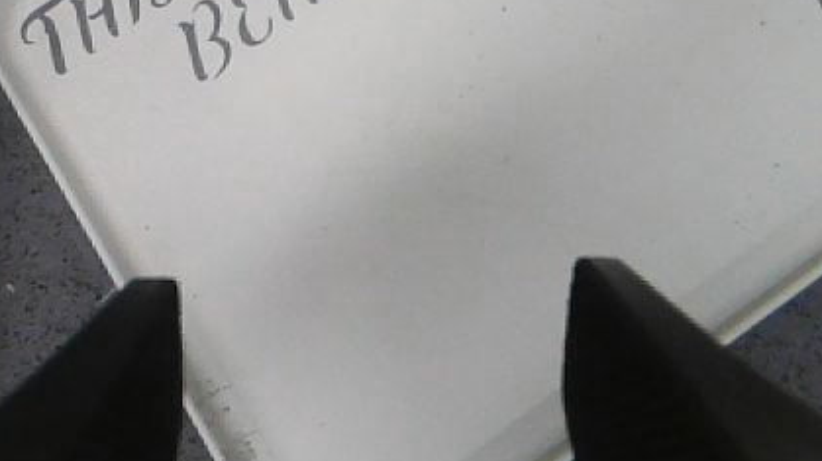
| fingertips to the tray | 24.1 cm. |
